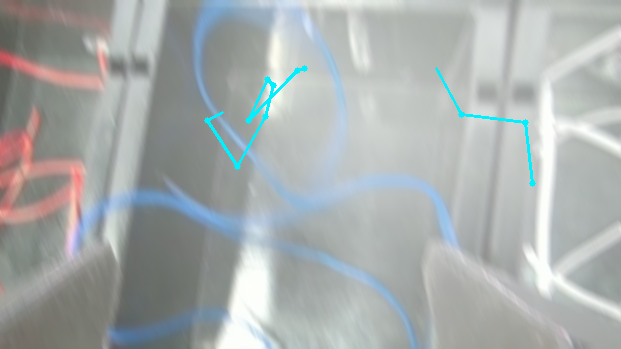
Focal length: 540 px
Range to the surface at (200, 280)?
about 242mm

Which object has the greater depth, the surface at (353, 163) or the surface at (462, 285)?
the surface at (353, 163)

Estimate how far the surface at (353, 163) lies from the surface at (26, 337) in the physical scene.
about 169mm

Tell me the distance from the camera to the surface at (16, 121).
about 265mm

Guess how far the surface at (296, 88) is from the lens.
about 250mm

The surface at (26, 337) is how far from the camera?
about 91mm

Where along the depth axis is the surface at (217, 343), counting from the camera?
about 239mm

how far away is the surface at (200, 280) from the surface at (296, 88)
about 100mm

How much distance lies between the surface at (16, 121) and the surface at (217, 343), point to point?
about 154mm

